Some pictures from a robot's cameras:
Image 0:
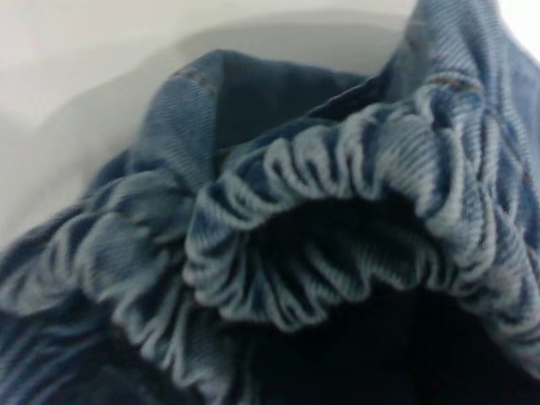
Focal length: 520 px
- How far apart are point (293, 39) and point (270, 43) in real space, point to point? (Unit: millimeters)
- roughly 17 millimetres
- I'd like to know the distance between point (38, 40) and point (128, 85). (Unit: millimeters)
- Somewhere around 39 millimetres.
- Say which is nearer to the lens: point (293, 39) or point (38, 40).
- Point (38, 40) is the nearer one.
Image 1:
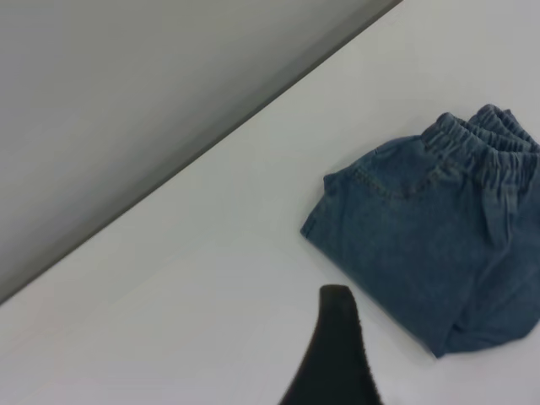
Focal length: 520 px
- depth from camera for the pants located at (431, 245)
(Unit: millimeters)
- 576 millimetres from the camera.
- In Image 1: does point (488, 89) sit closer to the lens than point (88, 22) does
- No.
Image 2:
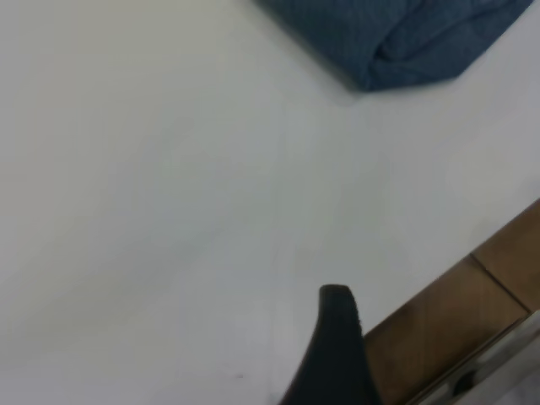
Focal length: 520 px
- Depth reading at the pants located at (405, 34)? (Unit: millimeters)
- The pants located at (405, 34) sits about 505 millimetres away.
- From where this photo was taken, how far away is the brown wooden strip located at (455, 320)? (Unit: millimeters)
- Looks like 1190 millimetres.
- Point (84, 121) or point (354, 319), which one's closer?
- Pretty sure it's point (354, 319).
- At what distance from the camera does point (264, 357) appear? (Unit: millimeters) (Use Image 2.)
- 438 millimetres from the camera.
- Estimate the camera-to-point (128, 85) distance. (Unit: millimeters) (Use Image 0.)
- 235 millimetres from the camera.
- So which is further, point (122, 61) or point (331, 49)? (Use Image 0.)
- Point (331, 49) is further away.
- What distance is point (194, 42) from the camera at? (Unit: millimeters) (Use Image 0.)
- 256 millimetres.
